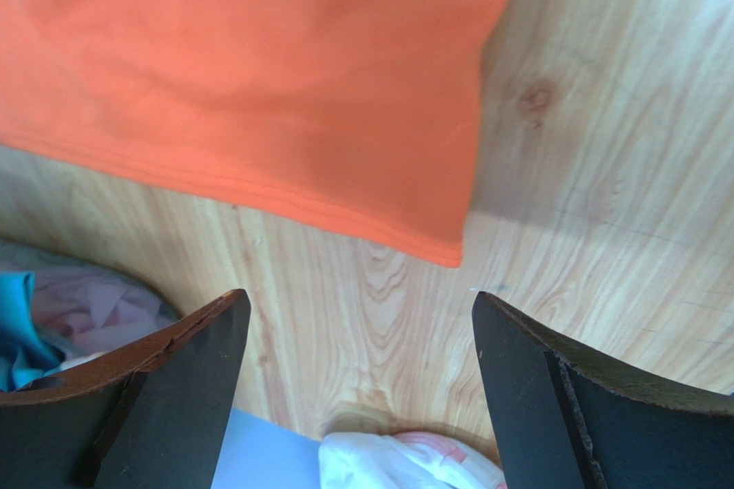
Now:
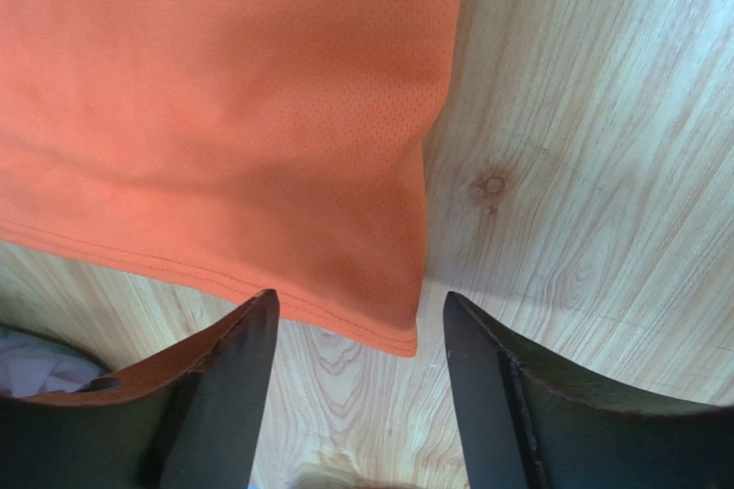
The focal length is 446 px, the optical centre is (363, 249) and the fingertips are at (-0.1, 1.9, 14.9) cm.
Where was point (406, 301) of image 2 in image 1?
[455, 213]
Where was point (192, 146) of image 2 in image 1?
[276, 62]
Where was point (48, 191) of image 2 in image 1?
[141, 115]
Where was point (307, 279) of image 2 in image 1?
[365, 192]
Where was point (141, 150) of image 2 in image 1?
[230, 69]
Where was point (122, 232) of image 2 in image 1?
[201, 154]
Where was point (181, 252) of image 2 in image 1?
[253, 172]
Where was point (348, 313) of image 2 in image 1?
[402, 225]
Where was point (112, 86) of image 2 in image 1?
[211, 10]
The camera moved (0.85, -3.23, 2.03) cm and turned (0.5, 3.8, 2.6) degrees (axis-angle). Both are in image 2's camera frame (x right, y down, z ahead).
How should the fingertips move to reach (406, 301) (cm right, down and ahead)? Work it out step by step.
Same point in image 1: (455, 213)
Lens distortion: small
Corrected for the turn = (455, 213) rotated by (-0.5, -3.8, -2.6) degrees = (423, 214)
Disparity in y = 214 - 301 = -87 px
Pixels from centre = 214 - 249 = -35 px
Depth = (focal length * move down - pixels from centre * move ahead) / disparity = (446 * (-3.23) - (-35) * 2.03) / (-87) = (-1440.58 - (-71.05)) / (-87) = -1369.53 / (-87) = 15.7 cm
Right of the camera = (x - centre x) * depth / focal length = (406 - 363) * 15.7 / 446 = 1.5 cm
Down from the camera = (y - centre y) * depth / focal length = (301 - 249) * 15.7 / 446 = 1.8 cm
From the fingertips = (right, down, depth) - fingertips = (1.5, 1.8, 15.7) - (-0.1, 1.9, 14.9) = (1.6, -0.1, 0.8) cm
Would closing now pinch that exact spot? maybe
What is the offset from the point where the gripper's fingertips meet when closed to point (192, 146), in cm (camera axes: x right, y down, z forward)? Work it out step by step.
Same point in image 1: (276, 62)
Lens distortion: small
Corrected for the turn = (276, 62) rotated by (-0.5, -3.8, -2.6) degrees = (237, 68)
Disparity in y = 68 - 146 = -78 px
Pixels from centre = 68 - 249 = -181 px
Depth = (focal length * move down - pixels from centre * move ahead) / disparity = (446 * (-3.23) - (-181) * 2.03) / (-78) = (-1440.58 - (-367.43)) / (-78) = -1073.15 / (-78) = 13.8 cm
Right of the camera = (x - centre x) * depth / focal length = (192 - 363) * 13.8 / 446 = -5.3 cm
Down from the camera = (y - centre y) * depth / focal length = (146 - 249) * 13.8 / 446 = -3.2 cm
From the fingertips = (right, down, depth) - fingertips = (-5.3, -3.2, 13.8) - (-0.1, 1.9, 14.9) = (-5.2, -5.1, -1.1) cm
Would closing now pinch that exact spot? no
